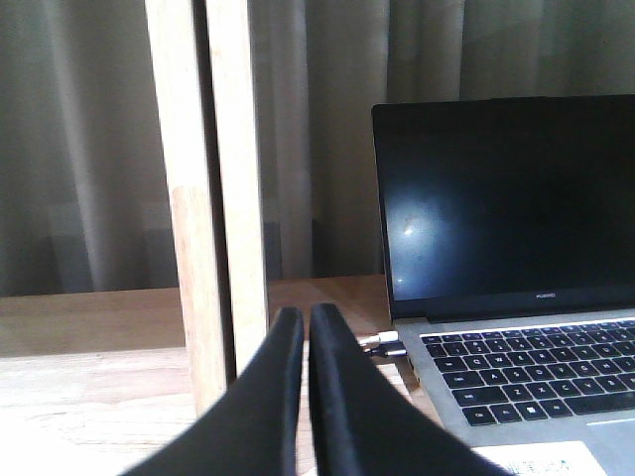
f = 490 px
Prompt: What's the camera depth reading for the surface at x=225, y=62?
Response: 21.7 cm.

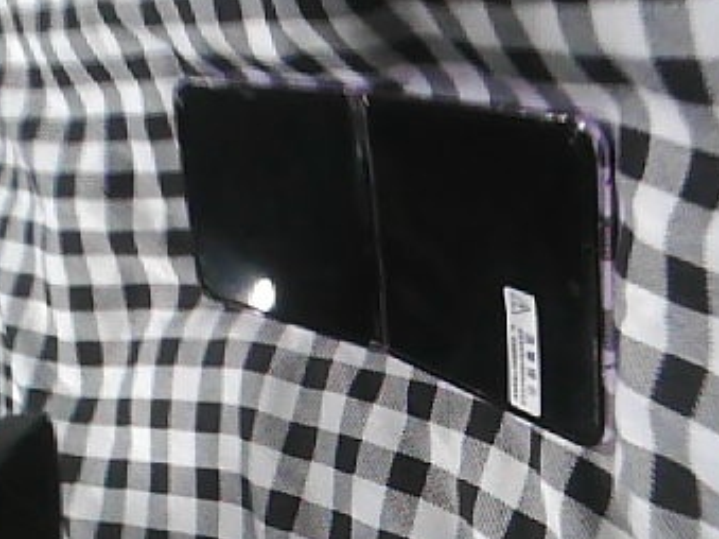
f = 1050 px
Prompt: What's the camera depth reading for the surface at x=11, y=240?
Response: 40.9 cm.

